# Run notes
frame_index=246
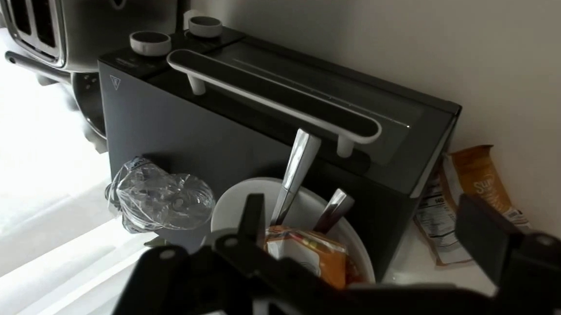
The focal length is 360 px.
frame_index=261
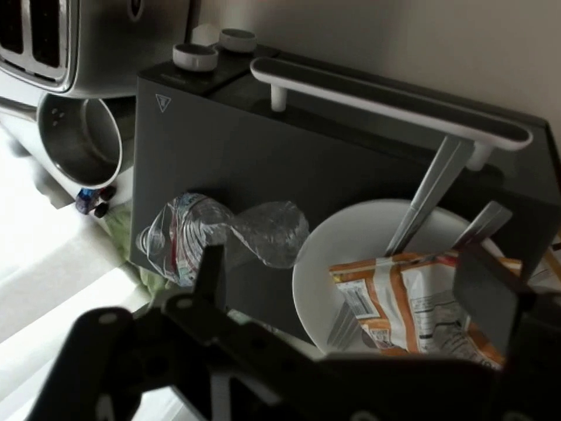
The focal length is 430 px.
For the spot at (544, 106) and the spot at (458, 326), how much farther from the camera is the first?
15.0 cm
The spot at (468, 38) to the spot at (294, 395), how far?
47.1 cm
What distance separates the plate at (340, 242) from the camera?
35.0 cm
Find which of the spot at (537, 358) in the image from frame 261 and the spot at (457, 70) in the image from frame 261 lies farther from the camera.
the spot at (457, 70) in the image from frame 261
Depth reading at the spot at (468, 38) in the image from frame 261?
45.3 cm
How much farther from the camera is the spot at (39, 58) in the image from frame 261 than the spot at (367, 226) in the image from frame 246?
16.3 cm
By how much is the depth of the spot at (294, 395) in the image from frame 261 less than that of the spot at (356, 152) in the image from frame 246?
22.1 cm
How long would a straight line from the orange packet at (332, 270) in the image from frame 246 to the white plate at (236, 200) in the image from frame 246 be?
11.8 cm
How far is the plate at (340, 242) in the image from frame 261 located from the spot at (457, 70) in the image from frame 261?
25.4 cm
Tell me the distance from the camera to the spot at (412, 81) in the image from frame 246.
42.0 cm
